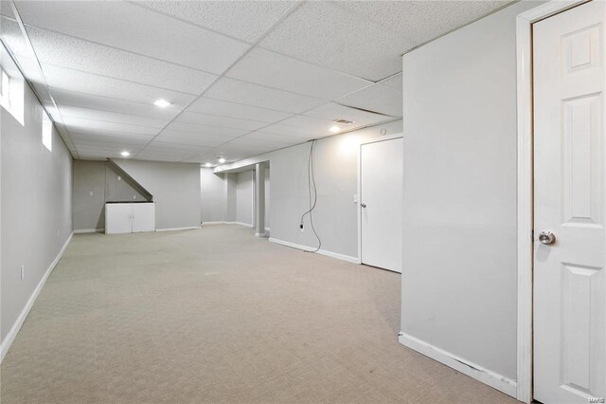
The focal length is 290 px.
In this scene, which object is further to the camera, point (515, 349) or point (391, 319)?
point (391, 319)

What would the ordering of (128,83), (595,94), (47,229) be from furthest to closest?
(47,229) → (128,83) → (595,94)

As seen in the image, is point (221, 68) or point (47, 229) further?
point (47, 229)

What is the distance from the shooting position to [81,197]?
8.91m

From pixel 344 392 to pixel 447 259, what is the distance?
1.05 metres

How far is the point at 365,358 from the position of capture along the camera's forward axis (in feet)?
6.49

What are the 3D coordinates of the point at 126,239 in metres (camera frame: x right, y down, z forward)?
(-4.55, 0.96, 7.43)

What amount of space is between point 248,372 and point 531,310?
5.49 feet

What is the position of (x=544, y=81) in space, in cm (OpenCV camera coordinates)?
(127, -63, 151)

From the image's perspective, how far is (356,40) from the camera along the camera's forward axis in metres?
2.04

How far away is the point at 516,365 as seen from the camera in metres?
1.60

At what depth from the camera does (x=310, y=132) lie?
4980mm

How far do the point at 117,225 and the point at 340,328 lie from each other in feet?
27.7

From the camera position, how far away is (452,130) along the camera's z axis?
1907mm

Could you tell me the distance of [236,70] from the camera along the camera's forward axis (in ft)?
8.27

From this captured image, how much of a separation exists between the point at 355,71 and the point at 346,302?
2254 mm

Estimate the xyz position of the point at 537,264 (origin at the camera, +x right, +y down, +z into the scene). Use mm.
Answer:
(1250, 331, 1538)

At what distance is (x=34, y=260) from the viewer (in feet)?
10.0

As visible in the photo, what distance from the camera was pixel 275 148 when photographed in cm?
664

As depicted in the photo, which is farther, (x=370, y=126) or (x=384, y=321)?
(x=370, y=126)

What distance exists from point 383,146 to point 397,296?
2.23 m

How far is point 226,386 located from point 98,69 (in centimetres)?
267

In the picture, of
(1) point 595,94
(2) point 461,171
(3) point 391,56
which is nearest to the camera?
(1) point 595,94
